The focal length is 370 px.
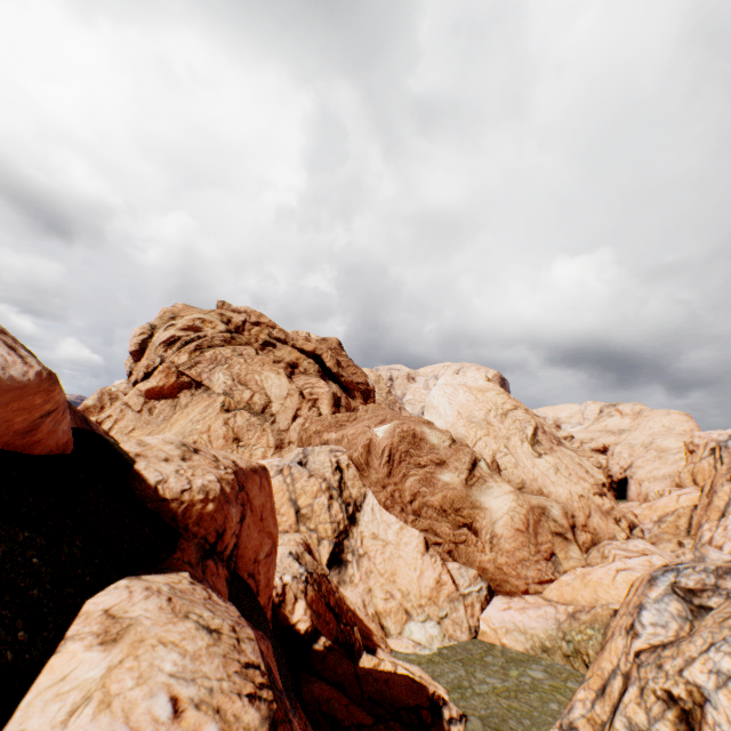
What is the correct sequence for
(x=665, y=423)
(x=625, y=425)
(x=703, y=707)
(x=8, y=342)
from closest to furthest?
(x=8, y=342)
(x=703, y=707)
(x=665, y=423)
(x=625, y=425)

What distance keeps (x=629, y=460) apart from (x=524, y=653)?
51.7 m

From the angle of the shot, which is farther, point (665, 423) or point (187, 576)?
point (665, 423)

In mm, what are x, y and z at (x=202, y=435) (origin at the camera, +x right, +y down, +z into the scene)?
(-15085, 6510, 33875)

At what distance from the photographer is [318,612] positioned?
16.1 metres

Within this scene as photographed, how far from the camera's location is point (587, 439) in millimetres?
76500

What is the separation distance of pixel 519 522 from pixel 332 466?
14444 millimetres

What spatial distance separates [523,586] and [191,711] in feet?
95.3

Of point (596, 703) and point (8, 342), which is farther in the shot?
point (596, 703)

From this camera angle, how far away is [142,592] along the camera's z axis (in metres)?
3.80

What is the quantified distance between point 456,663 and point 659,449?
56.2 metres

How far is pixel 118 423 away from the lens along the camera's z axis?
117 feet

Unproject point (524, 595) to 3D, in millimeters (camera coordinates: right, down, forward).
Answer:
(11219, 16205, 25734)

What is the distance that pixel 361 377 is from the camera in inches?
2231

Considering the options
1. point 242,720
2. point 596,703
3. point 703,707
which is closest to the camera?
point 242,720

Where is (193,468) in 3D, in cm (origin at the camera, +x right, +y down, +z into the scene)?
(-376, 226, 800)

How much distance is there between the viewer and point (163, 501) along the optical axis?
6.65 metres

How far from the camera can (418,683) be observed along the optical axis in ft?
47.5

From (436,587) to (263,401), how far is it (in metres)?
24.3

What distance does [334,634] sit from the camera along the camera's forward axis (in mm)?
16438

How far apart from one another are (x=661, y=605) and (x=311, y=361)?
134ft

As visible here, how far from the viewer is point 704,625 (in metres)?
11.2
